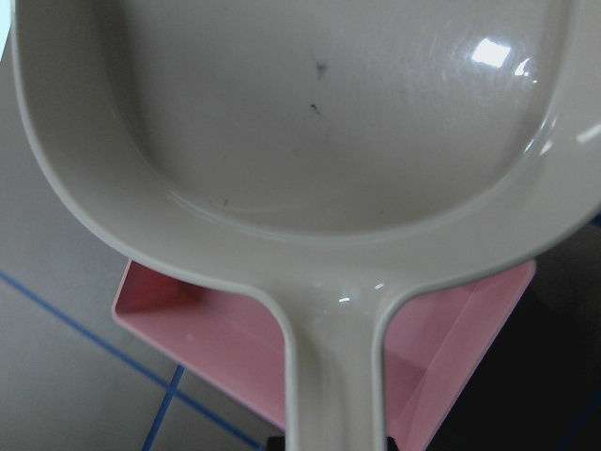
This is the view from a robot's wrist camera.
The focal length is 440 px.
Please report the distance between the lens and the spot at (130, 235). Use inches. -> 6.0
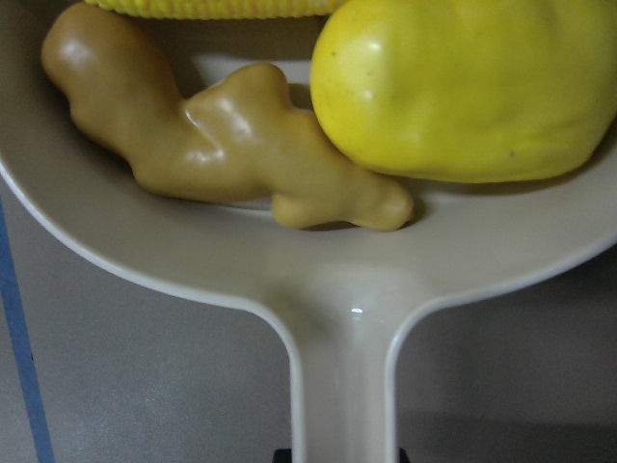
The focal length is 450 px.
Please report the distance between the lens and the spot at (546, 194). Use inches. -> 5.8
